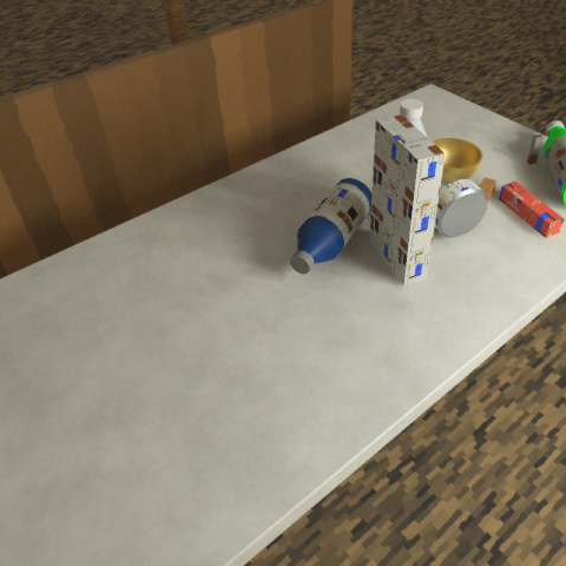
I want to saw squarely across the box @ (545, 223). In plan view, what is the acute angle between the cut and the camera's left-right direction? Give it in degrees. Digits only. 21
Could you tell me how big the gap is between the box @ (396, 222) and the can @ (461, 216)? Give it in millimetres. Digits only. 50
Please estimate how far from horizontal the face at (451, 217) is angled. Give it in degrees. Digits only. 90
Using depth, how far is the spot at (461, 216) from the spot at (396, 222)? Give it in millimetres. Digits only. 134
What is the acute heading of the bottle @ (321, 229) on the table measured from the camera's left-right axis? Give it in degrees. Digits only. 60
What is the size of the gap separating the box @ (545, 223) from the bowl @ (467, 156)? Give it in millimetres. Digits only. 51
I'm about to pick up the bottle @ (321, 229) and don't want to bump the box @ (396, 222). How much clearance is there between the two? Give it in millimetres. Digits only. 18
